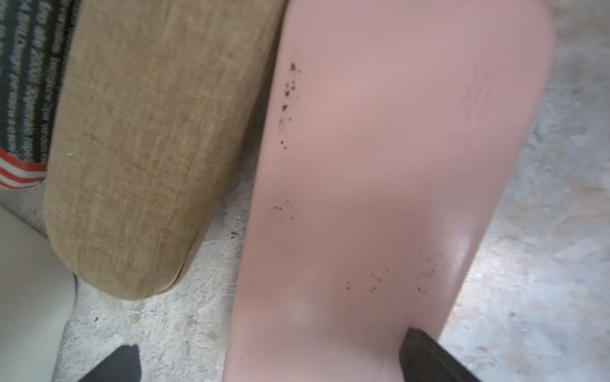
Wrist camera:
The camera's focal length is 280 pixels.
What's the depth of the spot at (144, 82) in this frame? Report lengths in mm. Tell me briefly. Maybe 77 millimetres.
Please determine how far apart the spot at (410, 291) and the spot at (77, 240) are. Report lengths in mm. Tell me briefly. Around 118 millimetres.
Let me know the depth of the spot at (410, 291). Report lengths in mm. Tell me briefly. About 88 millimetres from the camera.
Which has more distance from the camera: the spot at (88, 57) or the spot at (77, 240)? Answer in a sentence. I think the spot at (77, 240).
